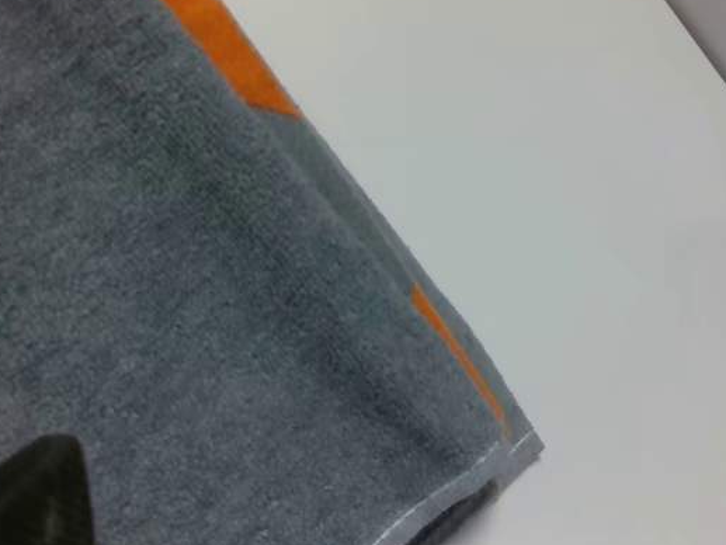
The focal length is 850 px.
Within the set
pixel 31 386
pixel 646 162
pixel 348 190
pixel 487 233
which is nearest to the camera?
pixel 31 386

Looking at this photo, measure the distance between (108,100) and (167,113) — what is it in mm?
14

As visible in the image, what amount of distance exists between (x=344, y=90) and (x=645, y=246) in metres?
0.118

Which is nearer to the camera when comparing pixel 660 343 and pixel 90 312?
pixel 90 312

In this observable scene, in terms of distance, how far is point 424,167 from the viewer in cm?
27.0

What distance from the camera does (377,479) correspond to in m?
0.218

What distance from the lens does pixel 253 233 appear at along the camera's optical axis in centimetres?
21.8

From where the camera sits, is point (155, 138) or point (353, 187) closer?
point (155, 138)

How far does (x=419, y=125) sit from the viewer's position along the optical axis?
10.71 inches

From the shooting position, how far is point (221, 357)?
21.4 centimetres

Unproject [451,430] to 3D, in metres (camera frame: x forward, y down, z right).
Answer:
(0.217, 0.040, 0.023)

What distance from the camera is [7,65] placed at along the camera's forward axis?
0.693ft

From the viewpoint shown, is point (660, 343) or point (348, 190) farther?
point (660, 343)

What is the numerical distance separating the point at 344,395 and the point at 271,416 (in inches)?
0.76

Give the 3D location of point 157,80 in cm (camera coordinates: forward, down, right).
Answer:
(21.7, -4.8, -5.1)

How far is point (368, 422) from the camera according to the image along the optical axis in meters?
0.219

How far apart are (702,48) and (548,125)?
8.5 centimetres

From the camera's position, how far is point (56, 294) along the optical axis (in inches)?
8.07

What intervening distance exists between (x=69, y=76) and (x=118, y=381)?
2.99 inches

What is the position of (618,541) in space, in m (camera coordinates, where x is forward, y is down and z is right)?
(0.265, 0.083, 0.079)

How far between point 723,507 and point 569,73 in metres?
0.156

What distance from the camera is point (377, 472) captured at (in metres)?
0.218

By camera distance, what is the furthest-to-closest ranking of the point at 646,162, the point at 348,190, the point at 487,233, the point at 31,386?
1. the point at 646,162
2. the point at 487,233
3. the point at 348,190
4. the point at 31,386
